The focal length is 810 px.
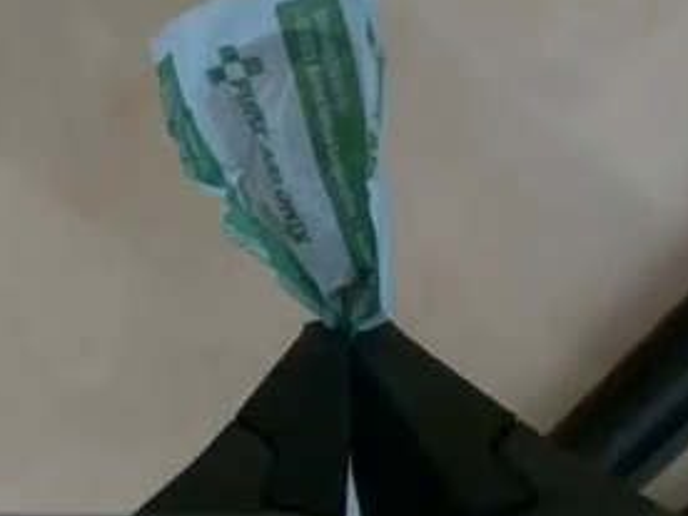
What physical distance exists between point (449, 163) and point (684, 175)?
2.45 inches

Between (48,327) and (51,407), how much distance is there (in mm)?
27

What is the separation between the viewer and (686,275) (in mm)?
235

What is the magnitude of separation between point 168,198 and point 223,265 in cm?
2.5

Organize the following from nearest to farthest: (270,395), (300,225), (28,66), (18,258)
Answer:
(270,395)
(300,225)
(28,66)
(18,258)

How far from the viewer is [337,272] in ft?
0.336

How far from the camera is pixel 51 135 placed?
205mm

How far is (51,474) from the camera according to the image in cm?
24.7

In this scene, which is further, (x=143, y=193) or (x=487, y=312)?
(x=487, y=312)

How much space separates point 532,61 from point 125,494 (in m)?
0.176

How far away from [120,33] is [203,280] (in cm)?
7.1

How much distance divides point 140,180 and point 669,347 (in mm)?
154

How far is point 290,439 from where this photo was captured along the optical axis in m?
0.071

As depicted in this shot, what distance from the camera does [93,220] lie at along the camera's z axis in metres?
0.215

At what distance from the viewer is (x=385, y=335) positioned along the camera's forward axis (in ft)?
0.327

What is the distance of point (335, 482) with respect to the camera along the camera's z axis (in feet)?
0.213

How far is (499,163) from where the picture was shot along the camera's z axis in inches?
8.57

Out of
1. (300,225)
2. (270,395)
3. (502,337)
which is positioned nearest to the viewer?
(270,395)

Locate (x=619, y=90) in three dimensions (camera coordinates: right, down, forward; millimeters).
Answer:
(70, -43, 212)

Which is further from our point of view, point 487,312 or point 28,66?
point 487,312

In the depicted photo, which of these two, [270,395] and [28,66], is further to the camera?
[28,66]

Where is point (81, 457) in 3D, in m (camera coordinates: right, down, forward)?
(-0.081, 0.061, 0.246)

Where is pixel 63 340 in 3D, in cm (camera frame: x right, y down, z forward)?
(-8.2, 2.4, 22.9)
